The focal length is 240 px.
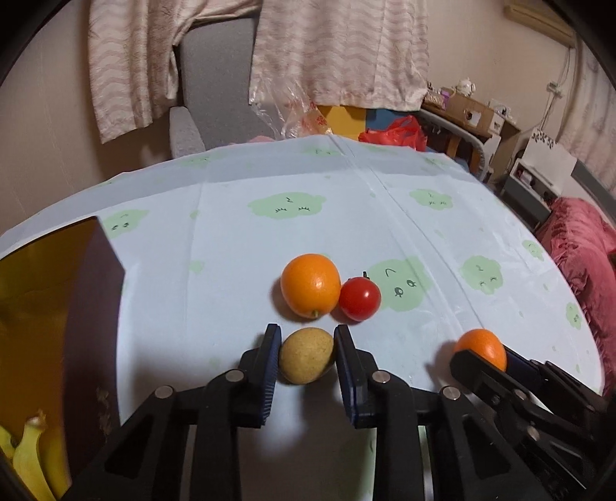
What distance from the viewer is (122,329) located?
0.396 ft

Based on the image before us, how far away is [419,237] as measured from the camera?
8.10 inches

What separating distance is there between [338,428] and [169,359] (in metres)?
0.102

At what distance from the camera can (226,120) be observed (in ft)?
2.219

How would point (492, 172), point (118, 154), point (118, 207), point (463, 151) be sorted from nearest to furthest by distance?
point (118, 207) → point (118, 154) → point (463, 151) → point (492, 172)

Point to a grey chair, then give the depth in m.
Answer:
(216, 77), 0.560 m

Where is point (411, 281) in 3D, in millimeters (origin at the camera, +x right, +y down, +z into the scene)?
(82, 9, 170)

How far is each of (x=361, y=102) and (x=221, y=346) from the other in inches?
41.33

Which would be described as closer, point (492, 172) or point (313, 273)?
point (313, 273)

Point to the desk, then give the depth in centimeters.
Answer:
[231,239], 18.2 centimeters

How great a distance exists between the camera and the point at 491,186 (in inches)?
69.38

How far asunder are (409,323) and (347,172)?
200 millimetres

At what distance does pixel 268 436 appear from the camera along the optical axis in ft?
0.313

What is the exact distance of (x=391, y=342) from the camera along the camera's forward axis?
136 millimetres

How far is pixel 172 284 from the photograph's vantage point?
0.149 metres

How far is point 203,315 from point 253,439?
8.0 cm

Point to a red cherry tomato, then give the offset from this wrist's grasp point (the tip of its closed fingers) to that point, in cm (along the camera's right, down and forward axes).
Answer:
(359, 299), offset (3.1, -1.8, 0.1)

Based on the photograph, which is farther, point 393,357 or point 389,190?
point 389,190

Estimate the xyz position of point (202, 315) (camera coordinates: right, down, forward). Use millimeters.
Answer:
(-65, 29, 137)

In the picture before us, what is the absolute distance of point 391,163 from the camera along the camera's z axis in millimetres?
315

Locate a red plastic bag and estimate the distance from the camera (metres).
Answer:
(397, 133), 0.663 metres
